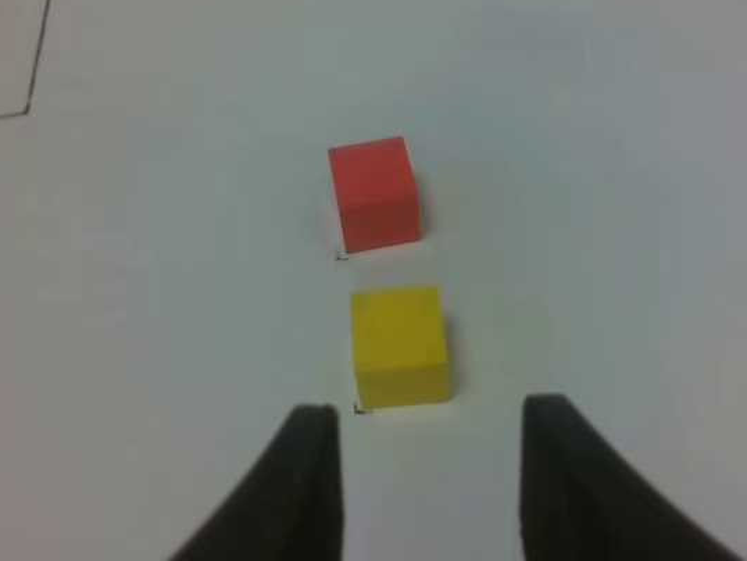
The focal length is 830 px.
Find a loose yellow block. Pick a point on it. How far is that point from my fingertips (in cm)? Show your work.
Where the fingertips would meet: pixel (422, 447), depth ≈ 12.0 cm
Loose yellow block: pixel (400, 345), depth ≈ 35.9 cm
Forward = object depth - fingertip depth = 35.9 - 12.0 = 23.9 cm
Right of the fingertips ≈ 0.0 cm
Down from the fingertips ≈ 1.7 cm
Straight-line distance = sqrt(forward^2 + right^2 + down^2) = sqrt(23.9^2 + 0.0^2 + 1.7^2) = 24.0 cm
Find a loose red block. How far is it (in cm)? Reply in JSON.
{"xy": [375, 192], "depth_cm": 41.3}
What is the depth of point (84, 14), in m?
0.60
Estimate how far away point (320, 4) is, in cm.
58.4
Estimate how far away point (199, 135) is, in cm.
51.0
